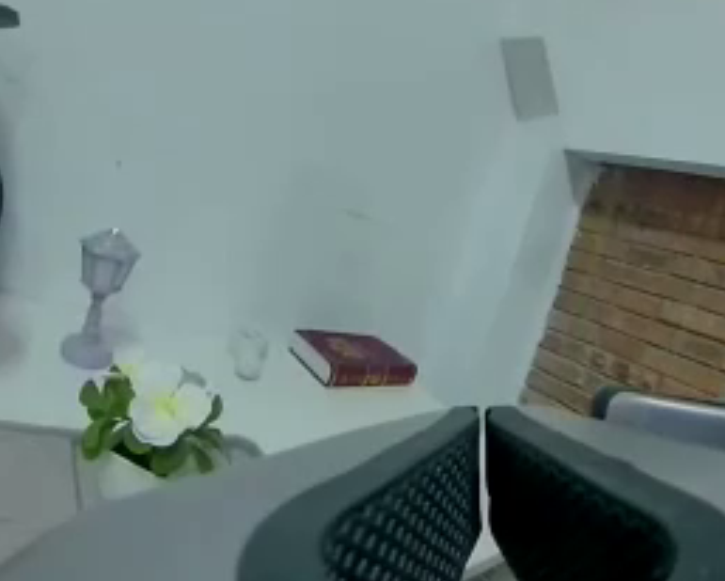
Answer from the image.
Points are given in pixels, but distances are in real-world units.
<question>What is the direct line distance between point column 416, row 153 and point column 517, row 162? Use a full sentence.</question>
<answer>As the crow flies, point column 416, row 153 to point column 517, row 162 is 29 cm.</answer>
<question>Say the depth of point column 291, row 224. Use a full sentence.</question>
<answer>The range from the camera to point column 291, row 224 is 83 cm.</answer>
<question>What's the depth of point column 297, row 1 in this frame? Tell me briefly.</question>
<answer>Point column 297, row 1 sits 68 cm from the camera.</answer>
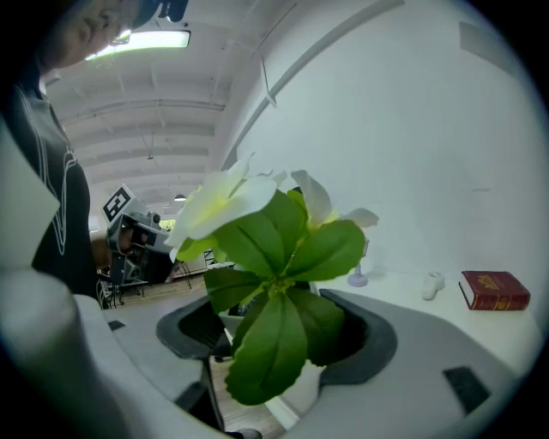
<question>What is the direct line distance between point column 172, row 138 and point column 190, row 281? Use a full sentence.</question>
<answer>As the crow flies, point column 172, row 138 to point column 190, row 281 is 346 cm.</answer>
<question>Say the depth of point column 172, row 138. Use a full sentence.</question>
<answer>The range from the camera to point column 172, row 138 is 248 cm.</answer>
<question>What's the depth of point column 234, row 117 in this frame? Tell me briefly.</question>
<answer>Point column 234, row 117 sits 160 cm from the camera.</answer>
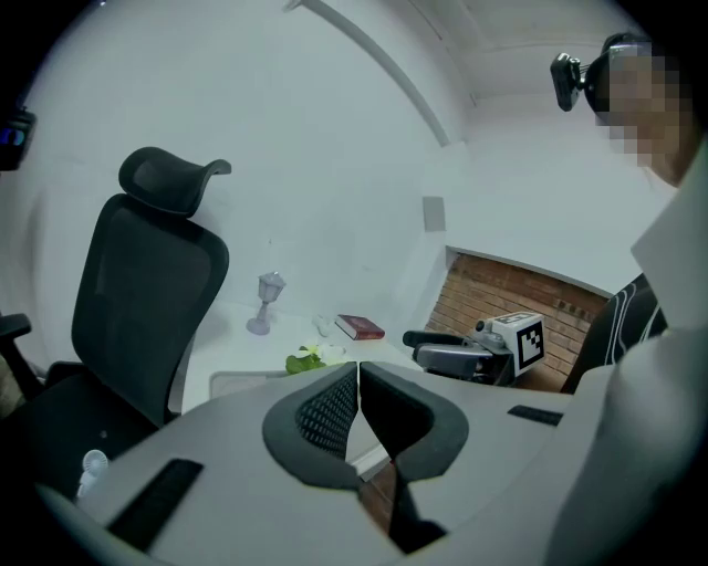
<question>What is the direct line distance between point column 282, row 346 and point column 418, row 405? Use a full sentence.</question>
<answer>As the crow flies, point column 282, row 346 to point column 418, row 405 is 47 cm.</answer>
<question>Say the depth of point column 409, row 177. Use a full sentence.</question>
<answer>The range from the camera to point column 409, row 177 is 82 cm.</answer>
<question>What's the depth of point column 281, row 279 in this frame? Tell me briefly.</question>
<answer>Point column 281, row 279 sits 46 cm from the camera.</answer>
